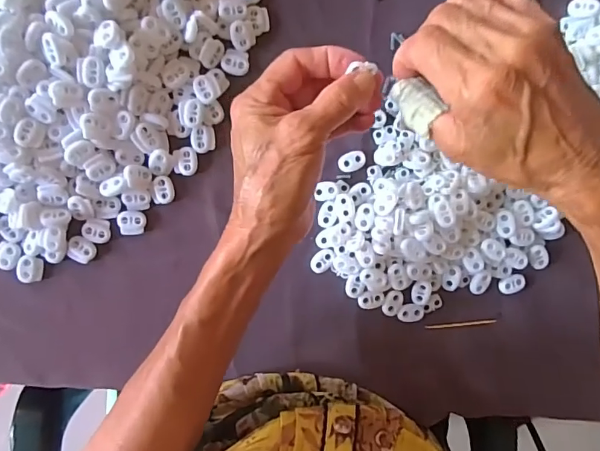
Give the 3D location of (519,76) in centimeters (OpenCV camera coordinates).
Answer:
(9.6, -6.5, 21.0)

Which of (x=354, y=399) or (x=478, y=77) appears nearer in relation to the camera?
(x=478, y=77)

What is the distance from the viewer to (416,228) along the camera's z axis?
1.232ft

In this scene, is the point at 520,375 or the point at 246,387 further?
the point at 520,375

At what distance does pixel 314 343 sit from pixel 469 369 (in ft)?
0.460

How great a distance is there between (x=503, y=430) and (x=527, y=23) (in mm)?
368

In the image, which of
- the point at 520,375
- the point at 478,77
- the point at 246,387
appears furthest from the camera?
the point at 520,375

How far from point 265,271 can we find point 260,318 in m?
0.128

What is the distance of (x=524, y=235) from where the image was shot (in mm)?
395

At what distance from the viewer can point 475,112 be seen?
0.218 meters

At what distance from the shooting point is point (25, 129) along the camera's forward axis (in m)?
0.325

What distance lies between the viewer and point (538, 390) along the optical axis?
16.18 inches

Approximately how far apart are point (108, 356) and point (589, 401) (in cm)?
41.8

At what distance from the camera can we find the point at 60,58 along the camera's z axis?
323 millimetres

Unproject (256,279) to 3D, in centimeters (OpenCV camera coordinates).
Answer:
(-2.7, 3.2, 27.3)

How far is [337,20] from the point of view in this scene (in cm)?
37.8

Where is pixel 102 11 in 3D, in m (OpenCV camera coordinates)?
(-0.141, -0.152, 0.326)

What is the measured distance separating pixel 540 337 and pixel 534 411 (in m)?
0.065

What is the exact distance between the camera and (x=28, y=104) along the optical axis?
0.321m

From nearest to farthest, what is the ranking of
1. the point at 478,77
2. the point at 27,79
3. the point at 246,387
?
the point at 478,77
the point at 27,79
the point at 246,387

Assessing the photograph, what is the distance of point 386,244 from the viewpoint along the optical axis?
37.7cm

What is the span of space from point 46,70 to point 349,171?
240 millimetres
